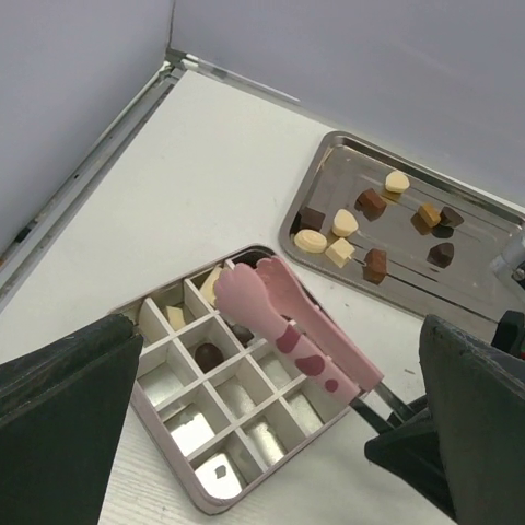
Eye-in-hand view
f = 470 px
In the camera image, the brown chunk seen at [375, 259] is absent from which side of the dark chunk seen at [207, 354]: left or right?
left
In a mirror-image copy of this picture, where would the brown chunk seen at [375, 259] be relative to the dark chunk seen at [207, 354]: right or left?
left
